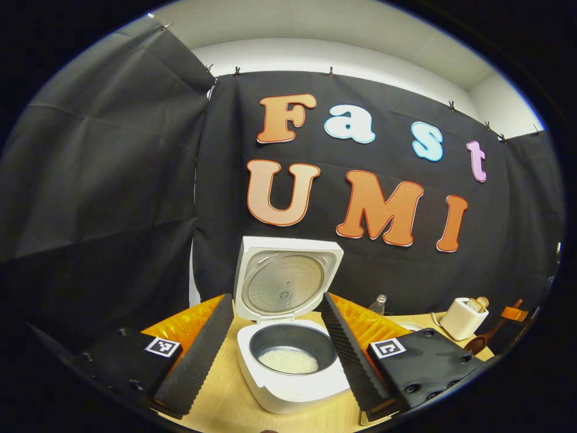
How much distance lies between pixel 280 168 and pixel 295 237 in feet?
1.119

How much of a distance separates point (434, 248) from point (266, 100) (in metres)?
1.114

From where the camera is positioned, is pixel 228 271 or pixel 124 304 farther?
pixel 228 271

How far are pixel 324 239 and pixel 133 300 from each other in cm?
82.5

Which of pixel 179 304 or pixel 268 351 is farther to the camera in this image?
pixel 179 304

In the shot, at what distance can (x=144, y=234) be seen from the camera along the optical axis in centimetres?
56.6

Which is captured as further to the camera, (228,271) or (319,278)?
(228,271)

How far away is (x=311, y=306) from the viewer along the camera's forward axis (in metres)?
0.483

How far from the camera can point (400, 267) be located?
27.79 inches

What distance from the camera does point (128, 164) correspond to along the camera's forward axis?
1.482 ft

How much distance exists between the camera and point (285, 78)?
76.0 cm

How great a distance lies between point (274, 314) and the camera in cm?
44.9

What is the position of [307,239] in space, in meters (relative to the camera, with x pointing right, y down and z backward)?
(0.080, 0.106, -0.793)

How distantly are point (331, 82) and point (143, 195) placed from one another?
1023 millimetres

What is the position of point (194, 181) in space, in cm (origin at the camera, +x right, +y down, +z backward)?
(-47.2, -20.4, -87.3)

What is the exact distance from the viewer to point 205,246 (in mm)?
914

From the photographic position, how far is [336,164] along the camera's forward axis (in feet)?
2.449
